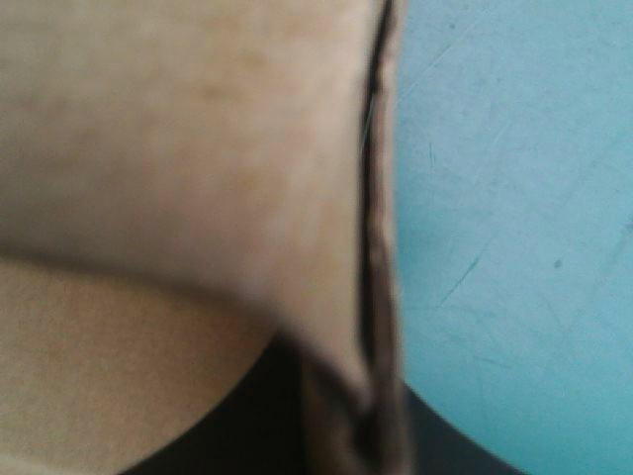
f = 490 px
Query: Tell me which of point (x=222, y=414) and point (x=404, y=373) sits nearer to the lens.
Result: Point (x=222, y=414) is nearer the lens.
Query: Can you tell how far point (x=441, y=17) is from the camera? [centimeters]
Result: The camera is 21.9 cm from point (x=441, y=17).
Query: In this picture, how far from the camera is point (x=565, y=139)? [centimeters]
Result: That's 21.9 cm.
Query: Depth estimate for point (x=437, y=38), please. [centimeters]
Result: Roughly 21.9 cm from the viewpoint.
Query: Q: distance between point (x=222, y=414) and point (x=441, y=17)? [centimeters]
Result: My estimate is 19.9 cm.
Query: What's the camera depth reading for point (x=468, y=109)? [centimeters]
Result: The camera is 22.1 cm from point (x=468, y=109).
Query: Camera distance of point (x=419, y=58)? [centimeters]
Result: Maybe 22.1 cm.
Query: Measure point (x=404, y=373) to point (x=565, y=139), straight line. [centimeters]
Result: It's about 13.0 cm.
